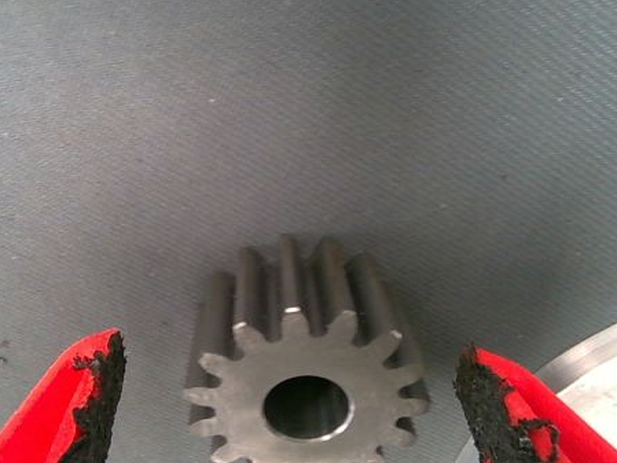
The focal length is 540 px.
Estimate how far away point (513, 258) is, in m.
0.107
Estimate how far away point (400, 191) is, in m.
0.101
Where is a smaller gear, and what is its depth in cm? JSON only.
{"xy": [305, 394], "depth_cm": 10.2}
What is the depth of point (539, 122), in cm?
9.5
